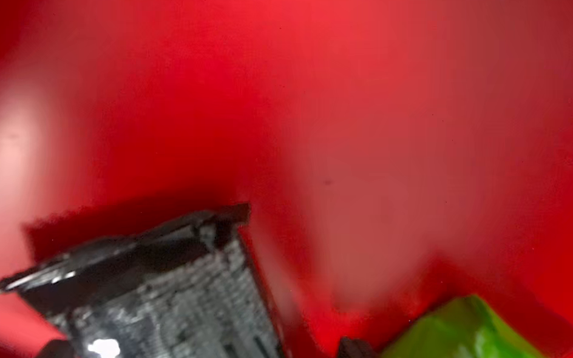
Question: Can you tell me whether point (x=391, y=239) or the black packet seen at (x=167, y=304) is closer to the camera?
A: the black packet seen at (x=167, y=304)
B: point (x=391, y=239)
Answer: A: the black packet seen at (x=167, y=304)

Question: Estimate how far from the lens point (x=509, y=193) is.
A: 11 centimetres
B: 18 centimetres
Answer: A: 11 centimetres

Question: How far is the black packet seen at (x=167, y=304) to point (x=471, y=226)?
A: 2 centimetres
B: 4 centimetres
C: 8 centimetres
D: 3 centimetres
Answer: C: 8 centimetres

Question: How much greater is the camera distance to point (x=471, y=226) than to point (x=154, y=262)?
A: 6 centimetres
B: 3 centimetres
C: 2 centimetres
Answer: B: 3 centimetres

